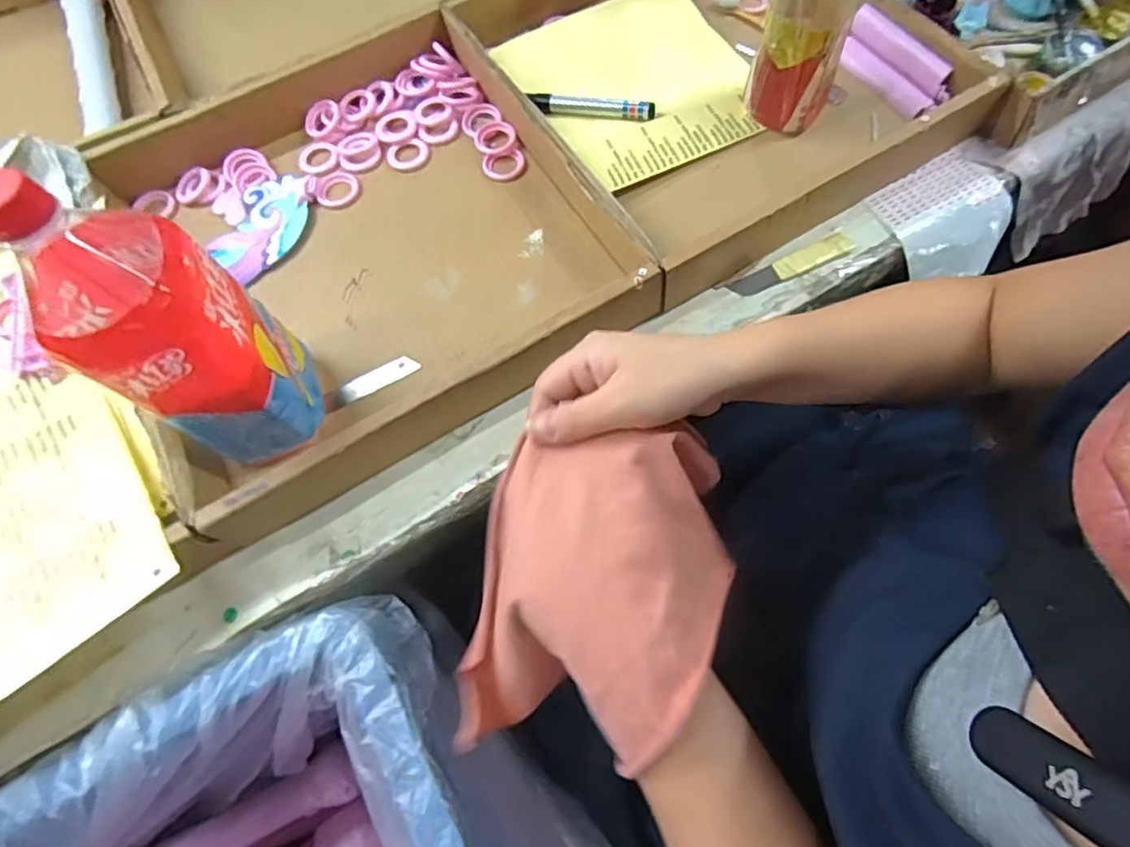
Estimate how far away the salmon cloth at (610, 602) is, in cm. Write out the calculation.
Endpoints: (628, 433), (628, 778)
Real size ~ 19.7 cm
Apparent size = 778 - 433 = 345 px
Focal length ~ 610 px
Distance from the camera = focal length * real size / apparent size = 610 * 19.7 / 345 = 34.8 cm
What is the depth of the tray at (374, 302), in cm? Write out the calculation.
Endpoints: (176, 514), (648, 250)
Real size ~ 43.8 cm
Apparent size = sqrt((648 - 176)**2 + (514 - 250)**2) = 541 px
Distance from the camera = focal length * real size / apparent size = 610 * 43.8 / 541 = 49.4 cm
